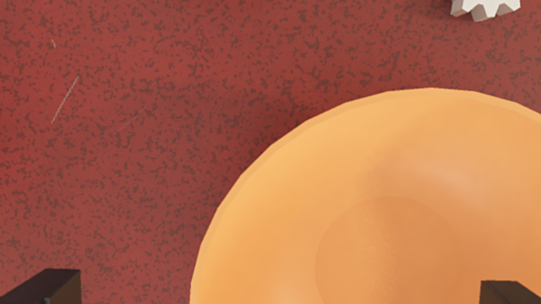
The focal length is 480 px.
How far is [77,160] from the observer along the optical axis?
25.5 centimetres

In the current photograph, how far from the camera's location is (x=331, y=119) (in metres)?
0.19

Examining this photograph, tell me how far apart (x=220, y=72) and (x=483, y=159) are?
5.30 inches

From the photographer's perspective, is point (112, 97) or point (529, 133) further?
point (112, 97)

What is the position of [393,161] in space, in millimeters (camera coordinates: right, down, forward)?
(61, 5, 239)

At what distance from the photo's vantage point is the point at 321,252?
254mm

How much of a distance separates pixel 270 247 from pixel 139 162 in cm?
8.2

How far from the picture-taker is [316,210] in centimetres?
24.8

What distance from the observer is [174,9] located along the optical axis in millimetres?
244

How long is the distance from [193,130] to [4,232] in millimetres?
118

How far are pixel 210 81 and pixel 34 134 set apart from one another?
0.10 metres

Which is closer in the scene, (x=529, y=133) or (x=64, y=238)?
(x=529, y=133)

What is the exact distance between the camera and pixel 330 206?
0.25m

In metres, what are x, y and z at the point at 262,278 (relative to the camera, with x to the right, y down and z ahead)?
(-0.004, 0.063, 0.241)

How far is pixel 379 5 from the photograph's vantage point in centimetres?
24.1

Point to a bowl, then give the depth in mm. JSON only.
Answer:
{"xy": [383, 206], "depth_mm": 250}

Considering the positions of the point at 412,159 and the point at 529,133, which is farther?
the point at 412,159

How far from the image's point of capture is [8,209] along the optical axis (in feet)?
0.85
